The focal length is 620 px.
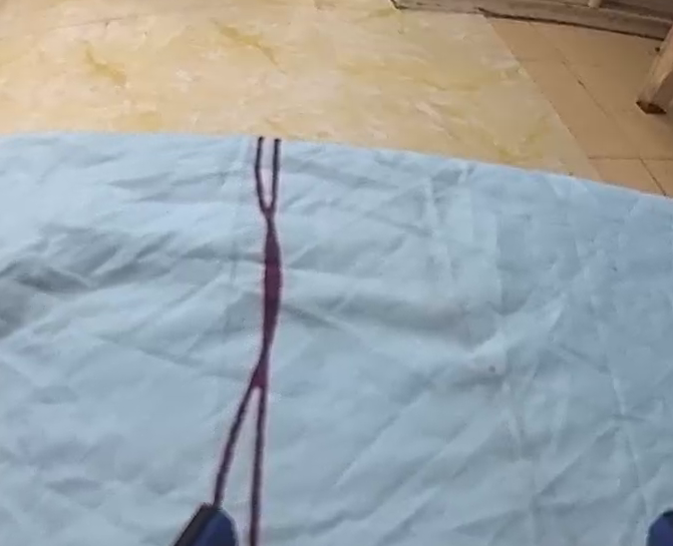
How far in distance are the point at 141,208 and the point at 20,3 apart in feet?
7.352

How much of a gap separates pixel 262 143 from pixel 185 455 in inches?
5.40

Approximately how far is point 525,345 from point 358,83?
1.550 meters

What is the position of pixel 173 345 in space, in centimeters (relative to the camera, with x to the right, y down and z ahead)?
(-5.1, 2.1, 18.8)

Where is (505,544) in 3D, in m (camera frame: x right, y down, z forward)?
(0.046, 0.076, 0.156)

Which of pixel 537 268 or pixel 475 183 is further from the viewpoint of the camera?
pixel 475 183

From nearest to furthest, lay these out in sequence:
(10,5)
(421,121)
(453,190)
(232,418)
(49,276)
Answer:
1. (232,418)
2. (49,276)
3. (453,190)
4. (421,121)
5. (10,5)

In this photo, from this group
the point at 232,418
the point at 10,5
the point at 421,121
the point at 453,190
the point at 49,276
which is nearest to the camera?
the point at 232,418

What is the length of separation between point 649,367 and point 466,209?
9.3 centimetres

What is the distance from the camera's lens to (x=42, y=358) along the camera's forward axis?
0.591 ft

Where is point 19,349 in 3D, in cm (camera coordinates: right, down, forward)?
(-10.4, 2.1, 18.1)

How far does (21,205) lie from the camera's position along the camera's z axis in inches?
8.58

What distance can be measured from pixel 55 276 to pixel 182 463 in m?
0.083

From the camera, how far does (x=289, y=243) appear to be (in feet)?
0.718

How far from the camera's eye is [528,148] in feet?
5.100

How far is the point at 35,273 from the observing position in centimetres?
19.8

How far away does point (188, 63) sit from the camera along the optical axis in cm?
165.5

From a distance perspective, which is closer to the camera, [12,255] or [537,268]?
[12,255]

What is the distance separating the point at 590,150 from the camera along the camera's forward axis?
1592mm

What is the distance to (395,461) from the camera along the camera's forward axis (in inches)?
6.74

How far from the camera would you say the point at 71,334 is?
0.187 meters

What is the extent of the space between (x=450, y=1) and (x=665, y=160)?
36.31 inches

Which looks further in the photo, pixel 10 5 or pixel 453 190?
pixel 10 5
